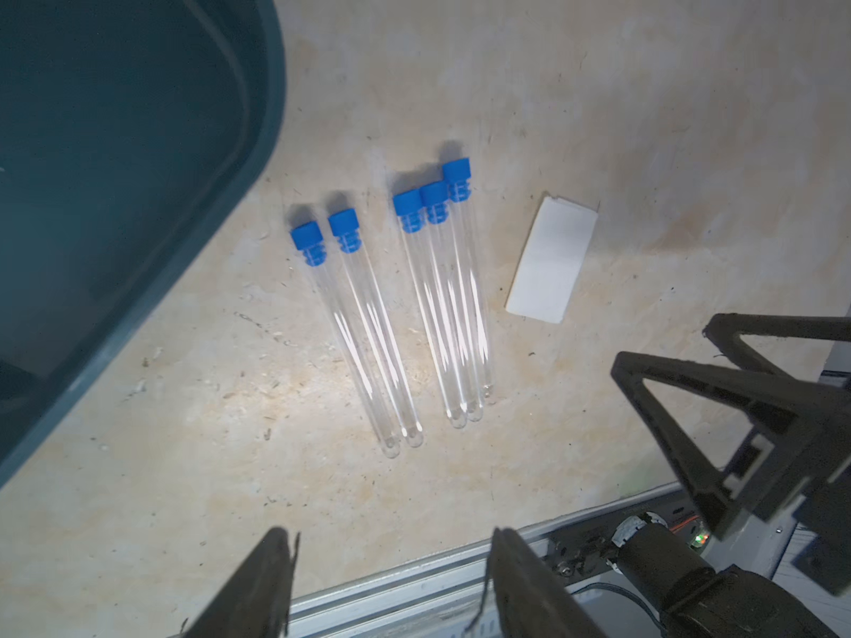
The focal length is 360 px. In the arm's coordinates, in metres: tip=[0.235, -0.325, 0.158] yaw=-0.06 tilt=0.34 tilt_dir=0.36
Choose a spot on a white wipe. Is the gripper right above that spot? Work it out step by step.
White wipe: at (562, 227)
Going straight down, the gripper lands at: (312, 349)
Error right in the picture ≈ 0.173 m
Error up in the picture ≈ 0.066 m
Picture right, in the arm's axes = (cos(yaw), sin(yaw)) = (cos(-0.06), sin(-0.06)) = (0.998, -0.060)
Picture up, in the arm's axes = (-sin(yaw), cos(yaw)) = (0.060, 0.998)
Move = error right × picture right + error up × picture up = 0.173 × (0.998, -0.060) + 0.066 × (0.060, 0.998) = (0.177, 0.055) m
Goal = tip + move = (0.235, -0.325) + (0.177, 0.055) = (0.412, -0.270) m
Length of the move = √(0.177² + 0.055²) = 0.185 m
Lined up (within 0.02 m)? 0.185 ≥ 0.02, so no
